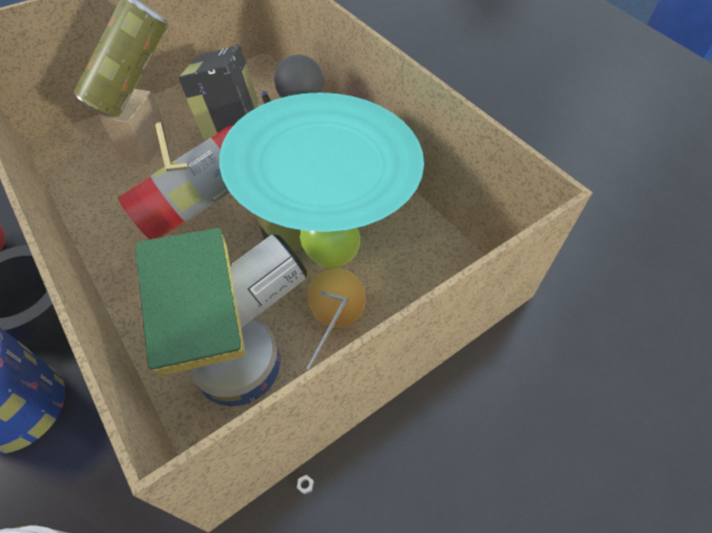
Is it the case that point (70,61) lies farther from the camera than point (149,284)? Format: JSON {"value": true}
Which is nearer to us in this shot, the plate at (321,162) or the sponge at (188,302)? Format: JSON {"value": "sponge"}
Estimate how far from the lens the can at (120,57) is. Give it in m. Format: JSON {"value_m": 0.554}
